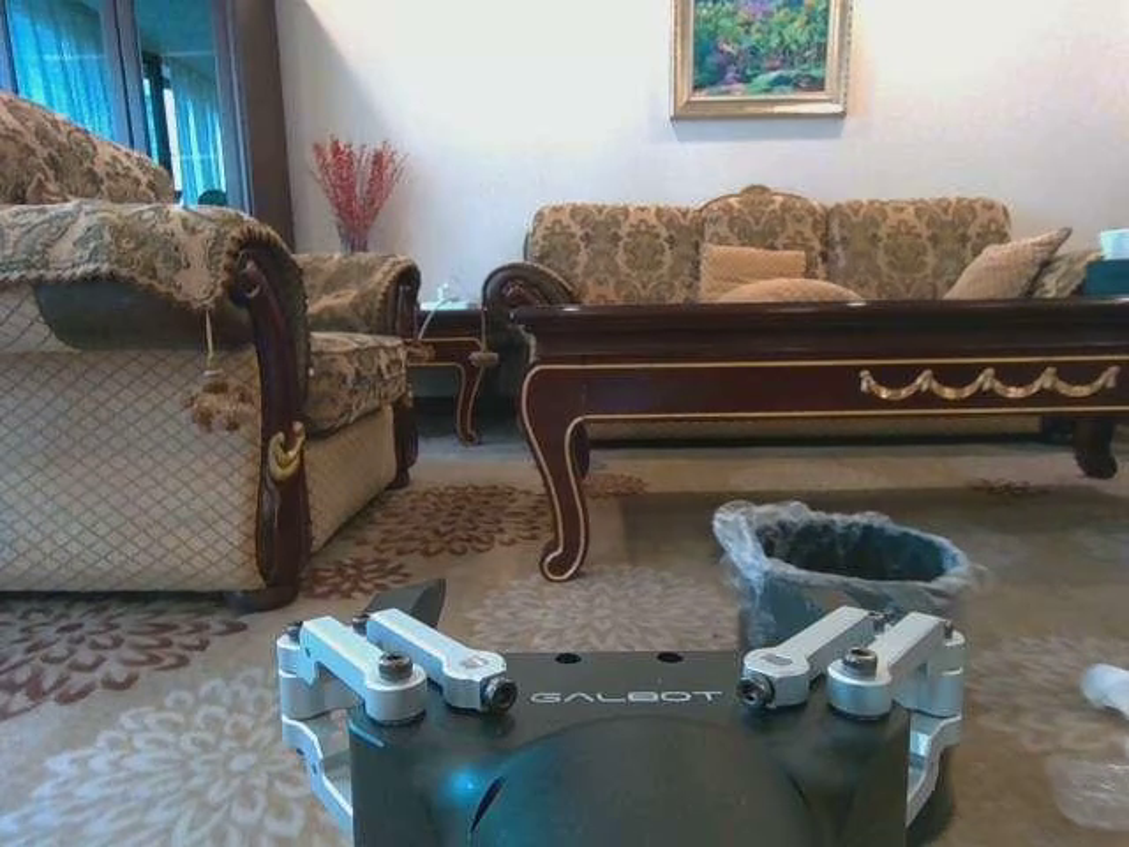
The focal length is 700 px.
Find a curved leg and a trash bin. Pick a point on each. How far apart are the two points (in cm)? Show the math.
Curved leg: pixel (551, 404), depth ≈ 126.5 cm
Trash bin: pixel (872, 560), depth ≈ 79.5 cm
Gap in the image plane ≈ 42.8 cm
Depth gap = 126.5 - 79.5 = 47.0 cm
Distance = √(gap in the image plane² + depth gap²) = √(42.8² + 47.0²) = 63.6 cm
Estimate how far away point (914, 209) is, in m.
2.95
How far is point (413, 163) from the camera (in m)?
3.25
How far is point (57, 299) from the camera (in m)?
0.95
